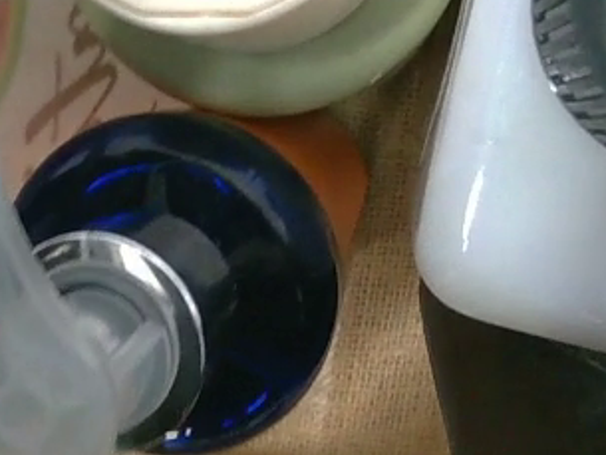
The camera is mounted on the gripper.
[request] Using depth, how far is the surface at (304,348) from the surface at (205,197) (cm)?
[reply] 2.7 centimeters
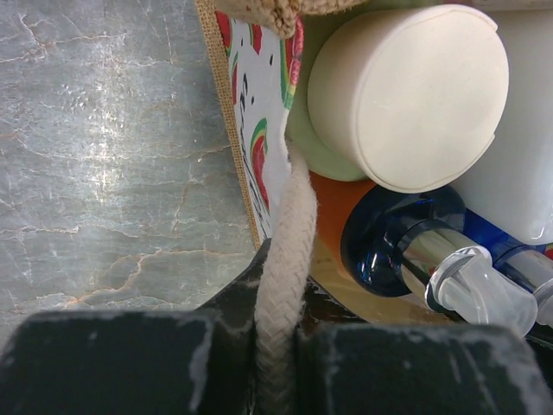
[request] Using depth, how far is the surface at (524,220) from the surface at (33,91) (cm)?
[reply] 25.1 centimeters
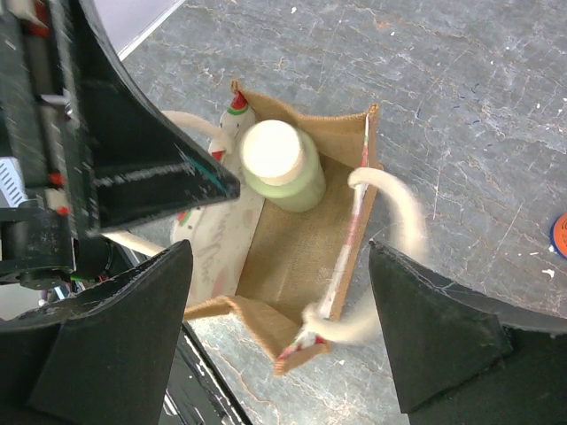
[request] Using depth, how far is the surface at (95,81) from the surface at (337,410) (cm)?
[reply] 37.7 centimeters
